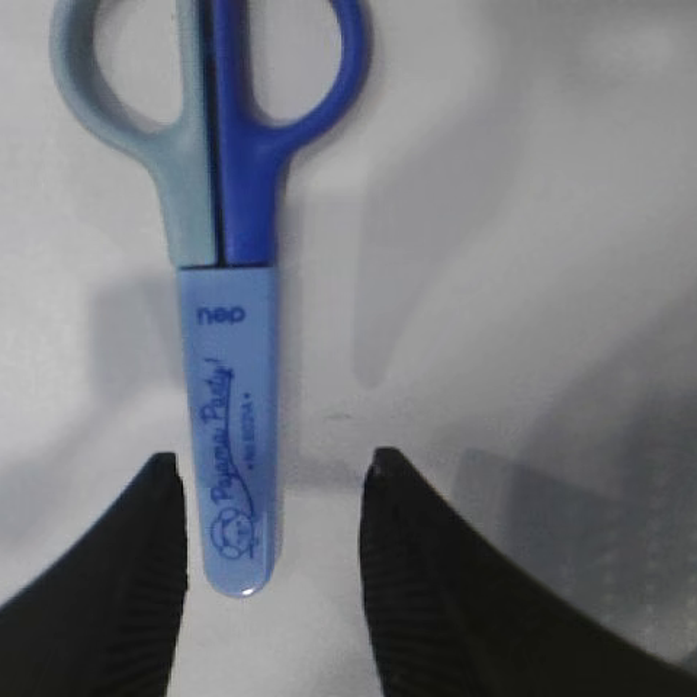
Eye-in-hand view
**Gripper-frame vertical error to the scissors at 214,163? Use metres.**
Up 0.046 metres.

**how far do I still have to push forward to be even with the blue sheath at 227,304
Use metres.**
0.021 metres.

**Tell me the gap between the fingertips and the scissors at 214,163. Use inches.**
2.2 inches.

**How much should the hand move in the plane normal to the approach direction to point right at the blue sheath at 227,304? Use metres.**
Left 0.008 metres / up 0.022 metres.

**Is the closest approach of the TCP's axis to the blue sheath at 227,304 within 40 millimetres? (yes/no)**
Yes.

